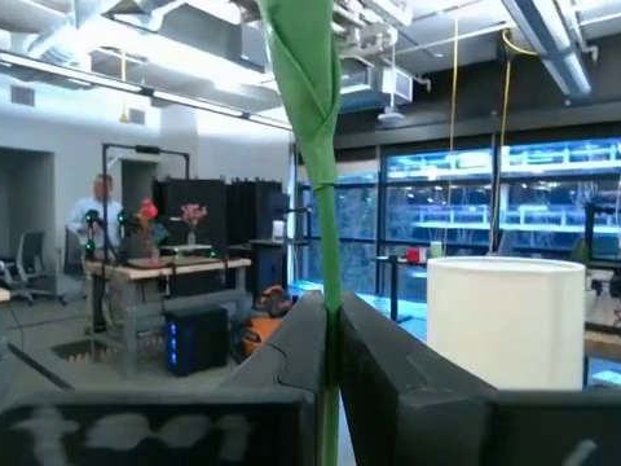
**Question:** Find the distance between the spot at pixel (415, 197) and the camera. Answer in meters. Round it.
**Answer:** 5.1 m

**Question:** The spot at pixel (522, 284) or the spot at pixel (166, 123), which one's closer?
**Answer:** the spot at pixel (522, 284)

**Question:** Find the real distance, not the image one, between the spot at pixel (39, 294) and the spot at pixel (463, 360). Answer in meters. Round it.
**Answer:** 5.9 m

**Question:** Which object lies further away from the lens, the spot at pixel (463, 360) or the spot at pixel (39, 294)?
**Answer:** the spot at pixel (39, 294)

